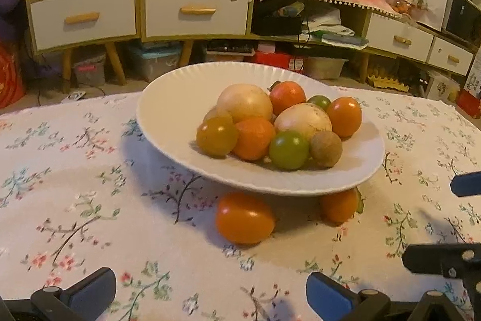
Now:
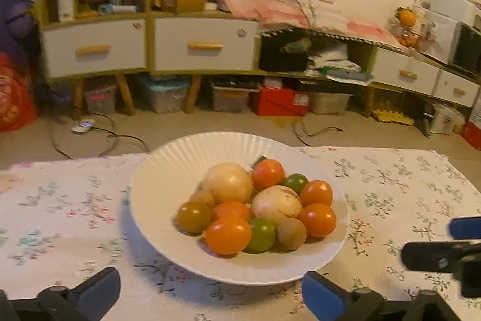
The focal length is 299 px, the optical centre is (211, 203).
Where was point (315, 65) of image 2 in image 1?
[309, 29]
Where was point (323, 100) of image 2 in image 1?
[317, 65]
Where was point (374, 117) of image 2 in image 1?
[369, 83]
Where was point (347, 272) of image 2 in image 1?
[385, 197]
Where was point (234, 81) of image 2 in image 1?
[228, 46]
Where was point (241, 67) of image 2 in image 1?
[235, 31]
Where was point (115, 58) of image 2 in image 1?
[104, 25]
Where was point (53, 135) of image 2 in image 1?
hidden
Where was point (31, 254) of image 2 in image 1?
[17, 193]
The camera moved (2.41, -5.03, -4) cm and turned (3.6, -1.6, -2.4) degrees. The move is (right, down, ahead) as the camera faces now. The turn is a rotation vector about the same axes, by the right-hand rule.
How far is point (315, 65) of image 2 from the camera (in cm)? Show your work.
In image 1: (309, 29)
Lens distortion: too large to triangulate
Depth: about 103.3 cm
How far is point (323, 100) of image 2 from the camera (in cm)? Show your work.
In image 1: (317, 65)
Lens distortion: too large to triangulate
Depth: about 117.5 cm
